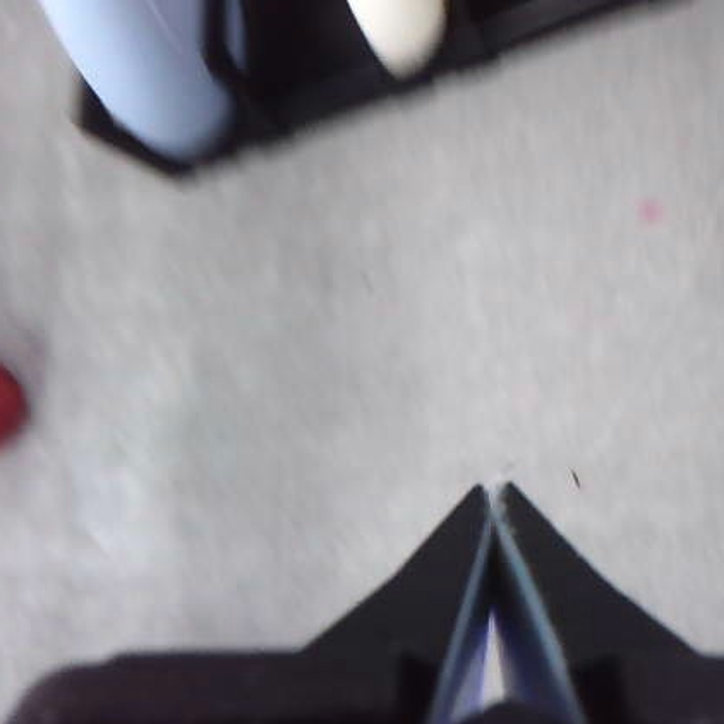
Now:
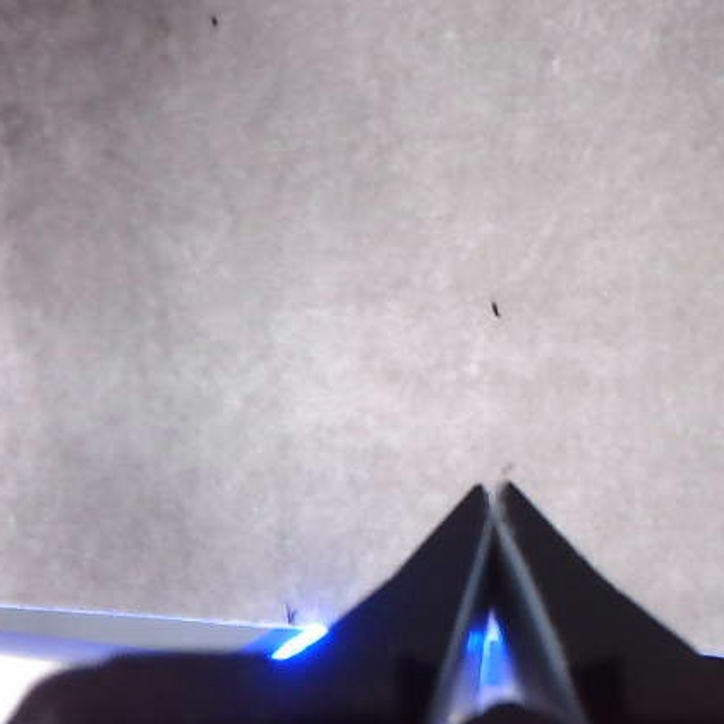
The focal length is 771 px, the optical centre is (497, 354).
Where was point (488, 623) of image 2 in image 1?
moved
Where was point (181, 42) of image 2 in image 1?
[339, 295]
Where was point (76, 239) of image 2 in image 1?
[238, 443]
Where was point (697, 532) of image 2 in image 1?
out of view
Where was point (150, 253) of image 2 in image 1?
[296, 451]
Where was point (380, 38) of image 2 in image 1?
[487, 285]
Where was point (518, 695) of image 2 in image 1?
moved
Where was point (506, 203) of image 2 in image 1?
[583, 396]
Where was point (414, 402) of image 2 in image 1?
hidden
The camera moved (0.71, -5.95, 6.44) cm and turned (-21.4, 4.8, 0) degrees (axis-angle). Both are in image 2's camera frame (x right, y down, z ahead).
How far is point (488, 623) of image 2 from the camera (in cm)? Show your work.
In image 1: it moved, so can't triangulate
Estimated depth ≈ 11.6 cm
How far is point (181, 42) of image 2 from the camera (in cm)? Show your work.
In image 1: (339, 295)
Lens distortion: small
Corrected for the turn = (339, 295) rotated by (21.4, -4.8, 0) degrees = (248, -24)
Parallax in x = 248 - 181 = 67 px
Pixels from centre = 248 - 497 = -249 px
Depth = (focal length * move right - pixels from centre * move ahead) / parallax = (771 * 0.71 - (-249) * 6.44) / 67 = (547.41 - (-1603.56)) / 67 = 2150.97 / 67 = 32.1 cm
